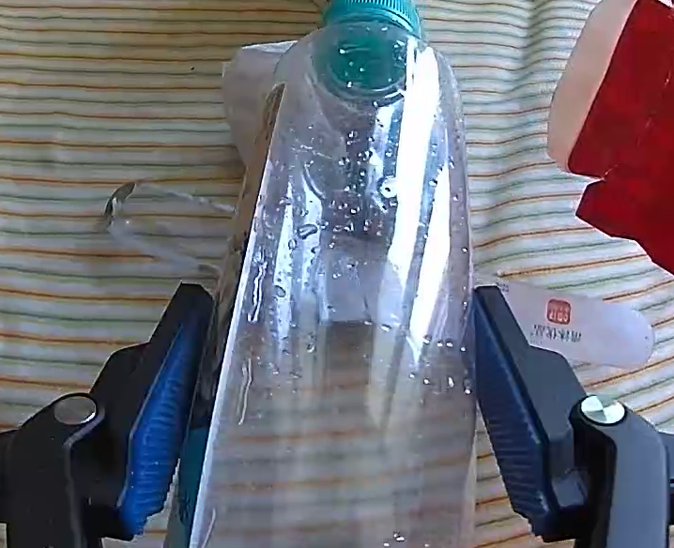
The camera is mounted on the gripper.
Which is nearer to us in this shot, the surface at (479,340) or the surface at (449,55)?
surface at (479,340)
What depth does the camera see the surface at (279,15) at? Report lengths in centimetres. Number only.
29.0
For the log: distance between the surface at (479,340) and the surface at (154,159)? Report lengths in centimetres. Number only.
18.6
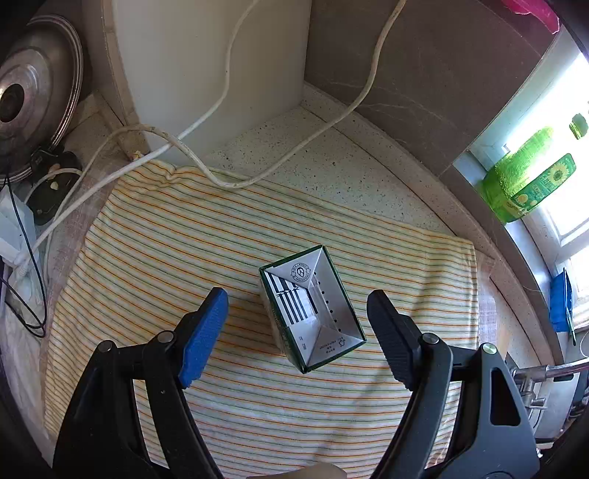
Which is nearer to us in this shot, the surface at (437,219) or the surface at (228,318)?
surface at (228,318)
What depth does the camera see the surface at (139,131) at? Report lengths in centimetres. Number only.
19.9
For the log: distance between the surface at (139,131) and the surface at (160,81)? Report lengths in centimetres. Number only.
6.6
